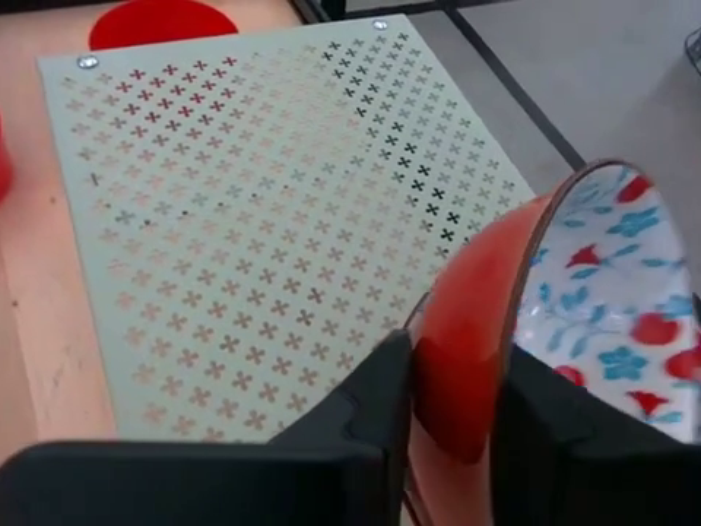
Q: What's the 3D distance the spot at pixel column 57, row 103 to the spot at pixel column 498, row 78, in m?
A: 1.948
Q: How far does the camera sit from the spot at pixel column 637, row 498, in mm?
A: 44
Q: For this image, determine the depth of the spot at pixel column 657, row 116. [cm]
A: 189.4
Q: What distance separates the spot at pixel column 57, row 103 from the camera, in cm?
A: 23.9
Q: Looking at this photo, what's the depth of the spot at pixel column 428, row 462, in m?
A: 0.090
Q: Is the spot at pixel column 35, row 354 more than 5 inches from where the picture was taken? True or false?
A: True.
